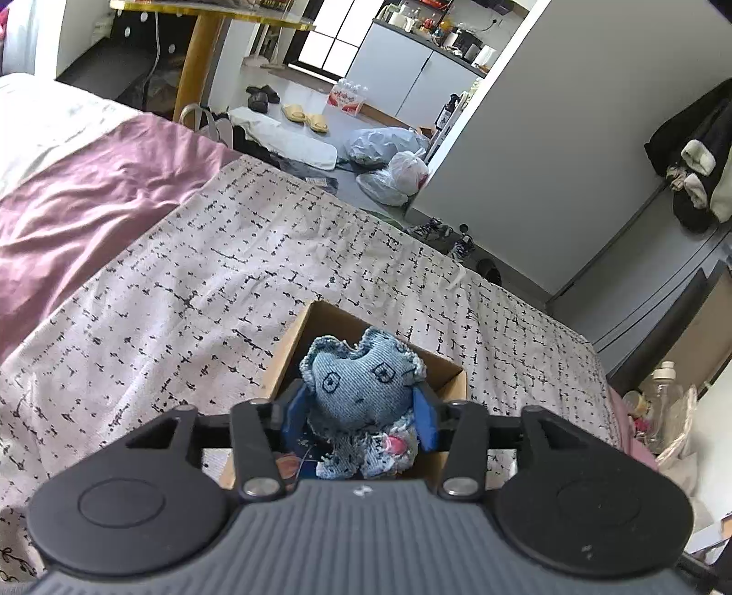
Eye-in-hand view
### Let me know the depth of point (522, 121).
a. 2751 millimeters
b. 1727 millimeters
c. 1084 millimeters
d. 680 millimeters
c

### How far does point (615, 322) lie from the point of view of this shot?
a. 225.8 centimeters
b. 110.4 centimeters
b

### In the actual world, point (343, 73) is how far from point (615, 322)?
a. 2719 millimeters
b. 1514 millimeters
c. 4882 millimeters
a

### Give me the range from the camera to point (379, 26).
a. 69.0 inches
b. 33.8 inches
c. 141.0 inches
a

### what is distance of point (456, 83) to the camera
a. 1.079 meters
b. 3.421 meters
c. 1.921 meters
c

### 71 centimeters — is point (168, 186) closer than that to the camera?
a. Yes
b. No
a

